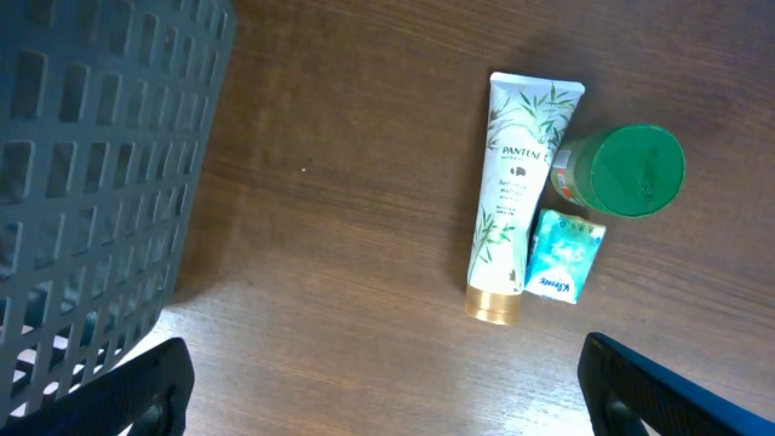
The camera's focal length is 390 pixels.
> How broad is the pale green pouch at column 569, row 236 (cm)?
I'd put it at 5.1 centimeters.
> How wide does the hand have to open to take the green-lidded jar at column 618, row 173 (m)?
Best guess: 0.061 meters.
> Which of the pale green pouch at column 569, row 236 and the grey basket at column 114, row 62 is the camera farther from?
The pale green pouch is the farther one.
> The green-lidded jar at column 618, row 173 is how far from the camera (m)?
Somewhere near 0.275 meters.
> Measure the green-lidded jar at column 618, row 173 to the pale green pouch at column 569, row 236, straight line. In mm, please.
Looks like 77 millimeters.
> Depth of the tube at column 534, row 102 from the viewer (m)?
The camera is 0.326 meters from the tube at column 534, row 102.
